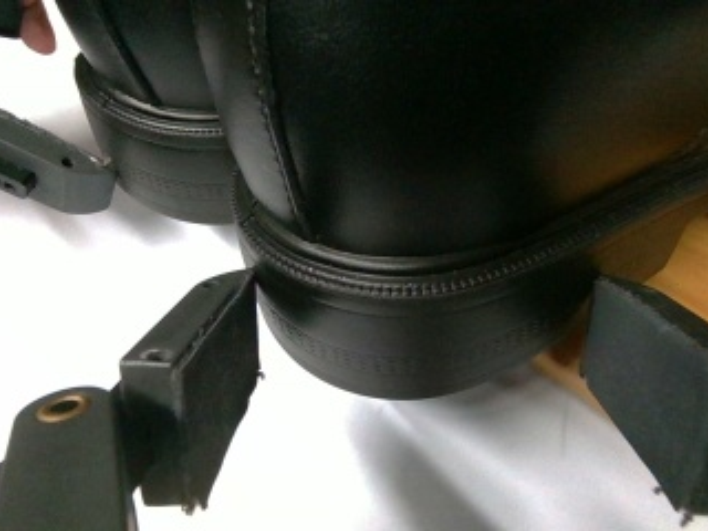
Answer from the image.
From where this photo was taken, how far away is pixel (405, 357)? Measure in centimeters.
roughly 8.2 cm
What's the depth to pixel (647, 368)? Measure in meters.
roughly 0.072 m
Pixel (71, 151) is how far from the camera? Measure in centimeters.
roughly 14.1 cm
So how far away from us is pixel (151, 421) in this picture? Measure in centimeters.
roughly 6.2 cm
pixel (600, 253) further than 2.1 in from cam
yes
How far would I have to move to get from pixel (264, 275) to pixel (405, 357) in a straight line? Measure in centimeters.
roughly 2.9 cm
